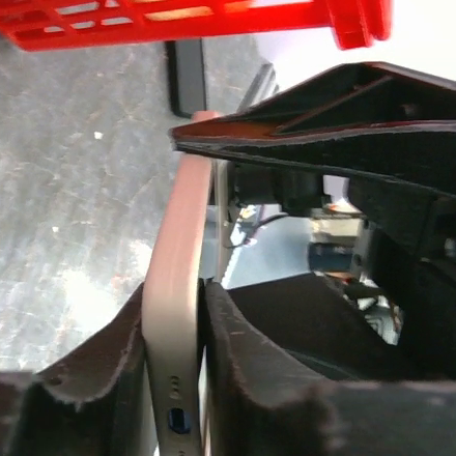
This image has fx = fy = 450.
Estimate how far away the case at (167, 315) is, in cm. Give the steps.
Actual size ≈ 1.2 cm
Edges: (141, 315), (196, 317)
Size in the image = √((196 − 141)² + (317 − 315)²) = 55 px
Distance = focal length × actual size ÷ size in the image = 450 × 1.2 ÷ 55 = 9.8 cm
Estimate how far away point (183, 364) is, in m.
0.095
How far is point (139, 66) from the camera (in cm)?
45.5
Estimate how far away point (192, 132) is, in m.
0.163
